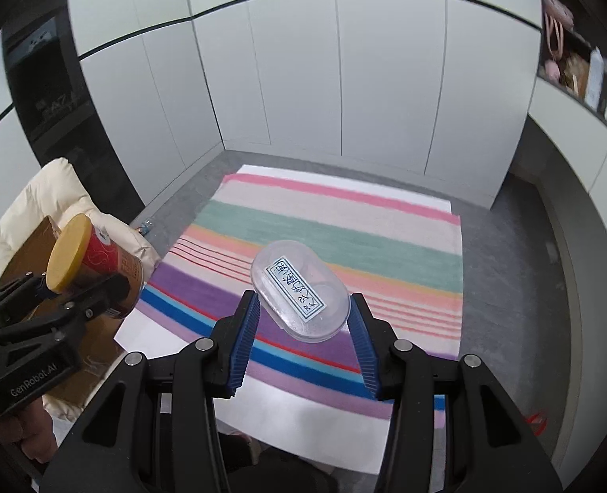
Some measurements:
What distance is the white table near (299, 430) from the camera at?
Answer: Roughly 25.1 cm.
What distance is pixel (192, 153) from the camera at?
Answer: Roughly 138.1 cm.
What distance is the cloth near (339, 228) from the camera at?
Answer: Roughly 45.9 cm.
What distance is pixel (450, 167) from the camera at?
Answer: Roughly 101.8 cm.
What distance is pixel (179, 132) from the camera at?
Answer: Roughly 121.4 cm.
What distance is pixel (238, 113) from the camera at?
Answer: Roughly 133.8 cm.
